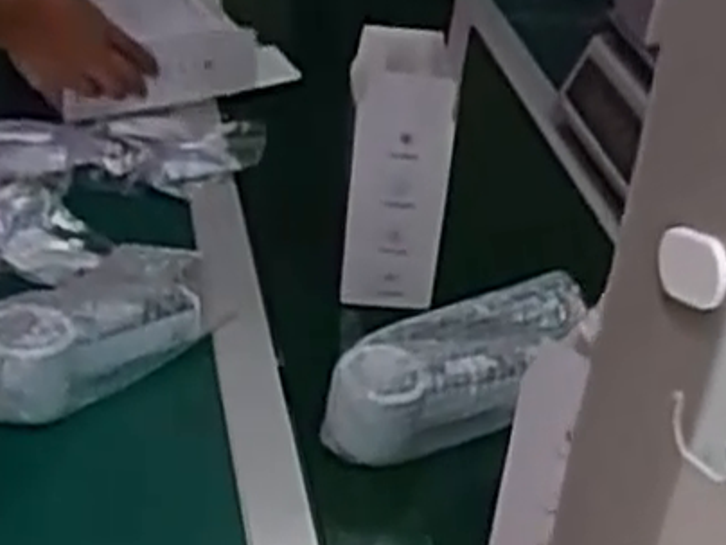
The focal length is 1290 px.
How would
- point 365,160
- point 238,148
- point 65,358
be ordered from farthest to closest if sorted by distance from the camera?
1. point 238,148
2. point 365,160
3. point 65,358

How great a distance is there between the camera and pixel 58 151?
1107mm

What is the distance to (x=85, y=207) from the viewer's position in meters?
1.06

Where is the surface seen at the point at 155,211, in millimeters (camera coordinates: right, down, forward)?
(-167, -48, 1046)

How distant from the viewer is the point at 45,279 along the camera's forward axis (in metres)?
0.95

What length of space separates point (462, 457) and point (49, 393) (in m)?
0.28

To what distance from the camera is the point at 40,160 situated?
3.592ft

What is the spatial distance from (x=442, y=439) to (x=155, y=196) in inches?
14.26

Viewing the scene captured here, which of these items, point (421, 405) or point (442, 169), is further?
point (442, 169)

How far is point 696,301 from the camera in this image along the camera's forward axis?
0.586 feet

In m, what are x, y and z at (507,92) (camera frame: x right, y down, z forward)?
(0.137, -0.170, 1.231)

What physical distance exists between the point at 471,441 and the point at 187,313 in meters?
0.21

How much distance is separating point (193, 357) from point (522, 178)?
0.54m

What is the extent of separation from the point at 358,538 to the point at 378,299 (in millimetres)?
180

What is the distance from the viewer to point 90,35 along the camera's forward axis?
112.9 centimetres

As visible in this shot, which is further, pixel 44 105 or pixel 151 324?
pixel 44 105

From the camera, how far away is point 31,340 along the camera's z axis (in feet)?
2.67

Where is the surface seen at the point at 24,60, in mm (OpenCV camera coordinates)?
(-297, -185, 1155)

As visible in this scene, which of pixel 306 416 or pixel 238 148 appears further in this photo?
pixel 238 148

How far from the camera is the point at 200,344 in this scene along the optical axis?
0.91 metres

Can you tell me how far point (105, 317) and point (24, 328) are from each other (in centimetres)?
6.2

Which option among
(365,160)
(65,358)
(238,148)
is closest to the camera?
(65,358)

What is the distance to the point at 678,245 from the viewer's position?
18.3 cm
